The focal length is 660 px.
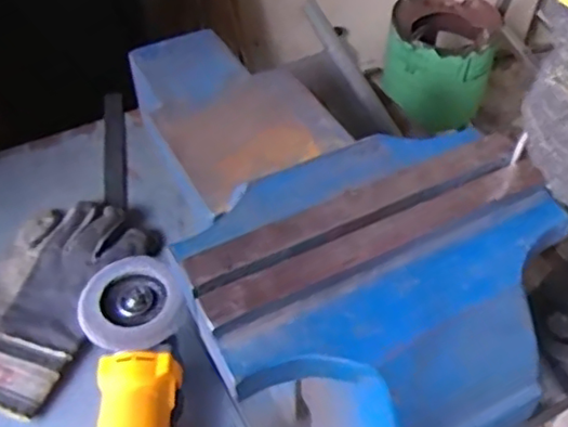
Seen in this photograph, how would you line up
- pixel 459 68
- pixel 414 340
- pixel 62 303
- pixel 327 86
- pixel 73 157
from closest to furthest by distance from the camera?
pixel 414 340 < pixel 62 303 < pixel 73 157 < pixel 327 86 < pixel 459 68

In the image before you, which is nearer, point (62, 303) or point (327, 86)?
point (62, 303)

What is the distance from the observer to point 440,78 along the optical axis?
4.497 ft

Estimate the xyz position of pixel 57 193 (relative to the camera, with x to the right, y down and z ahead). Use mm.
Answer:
(-268, -24, 788)

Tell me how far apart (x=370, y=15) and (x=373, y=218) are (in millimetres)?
1394

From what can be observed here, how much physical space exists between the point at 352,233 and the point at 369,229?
1.2 centimetres

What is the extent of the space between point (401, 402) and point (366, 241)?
0.099 metres

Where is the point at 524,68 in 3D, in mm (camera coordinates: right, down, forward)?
(696, -418, 1863)

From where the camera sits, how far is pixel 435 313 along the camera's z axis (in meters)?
0.394

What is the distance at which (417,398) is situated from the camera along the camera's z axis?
0.382 metres

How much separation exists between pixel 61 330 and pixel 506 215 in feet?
1.427

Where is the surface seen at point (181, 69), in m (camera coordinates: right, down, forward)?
(-0.109, -0.152, 0.694)

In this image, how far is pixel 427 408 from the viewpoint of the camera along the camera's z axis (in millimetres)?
388

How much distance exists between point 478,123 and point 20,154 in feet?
3.798

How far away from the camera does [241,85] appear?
0.661 m

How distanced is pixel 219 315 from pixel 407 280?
12.1 cm

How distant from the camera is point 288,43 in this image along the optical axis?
1.669 m

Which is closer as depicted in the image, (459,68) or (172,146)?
(172,146)

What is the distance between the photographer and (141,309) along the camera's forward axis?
57.5cm

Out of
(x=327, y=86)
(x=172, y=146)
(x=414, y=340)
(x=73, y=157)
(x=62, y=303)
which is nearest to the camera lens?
(x=414, y=340)

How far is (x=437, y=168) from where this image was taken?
1.481 ft

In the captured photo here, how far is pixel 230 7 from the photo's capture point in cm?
156.6

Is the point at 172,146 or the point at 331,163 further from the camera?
the point at 172,146
